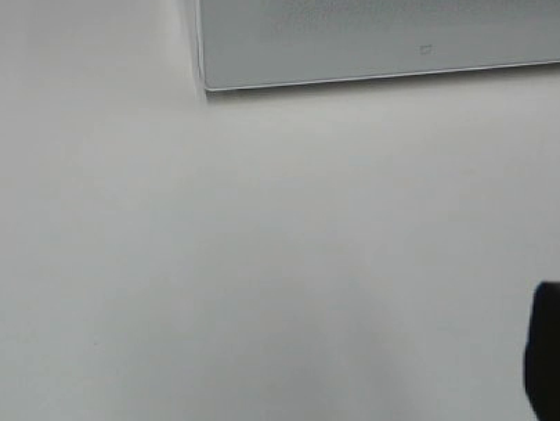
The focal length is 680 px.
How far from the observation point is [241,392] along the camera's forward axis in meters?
0.374

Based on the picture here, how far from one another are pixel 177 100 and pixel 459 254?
235 millimetres

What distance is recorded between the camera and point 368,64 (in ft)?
1.670

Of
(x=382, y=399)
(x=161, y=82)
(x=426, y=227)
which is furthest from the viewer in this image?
(x=161, y=82)

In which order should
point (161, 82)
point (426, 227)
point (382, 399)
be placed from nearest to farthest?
point (382, 399) < point (426, 227) < point (161, 82)

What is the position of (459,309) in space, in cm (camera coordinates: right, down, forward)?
(10.5, 5.7, 40.9)

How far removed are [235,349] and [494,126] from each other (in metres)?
0.258

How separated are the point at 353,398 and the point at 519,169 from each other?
20.9cm

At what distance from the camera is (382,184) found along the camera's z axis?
468 millimetres

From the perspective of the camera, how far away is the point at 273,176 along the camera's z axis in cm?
46.9

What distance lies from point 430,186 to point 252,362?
0.578 ft

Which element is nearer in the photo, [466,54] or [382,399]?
[382,399]

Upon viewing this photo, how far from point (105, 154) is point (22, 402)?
180 millimetres

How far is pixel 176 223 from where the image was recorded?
443 mm

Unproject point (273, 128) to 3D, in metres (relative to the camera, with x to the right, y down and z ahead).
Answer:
(-0.005, -0.061, 0.500)

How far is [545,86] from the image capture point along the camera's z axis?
0.536 meters

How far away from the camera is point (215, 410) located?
0.367 meters

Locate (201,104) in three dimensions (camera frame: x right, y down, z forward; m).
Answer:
(-0.060, -0.081, 0.514)

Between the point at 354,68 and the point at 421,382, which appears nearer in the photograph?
the point at 421,382

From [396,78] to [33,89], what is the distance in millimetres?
284

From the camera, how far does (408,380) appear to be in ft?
1.249

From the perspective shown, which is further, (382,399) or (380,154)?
(380,154)

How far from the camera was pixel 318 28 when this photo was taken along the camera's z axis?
47.4 cm
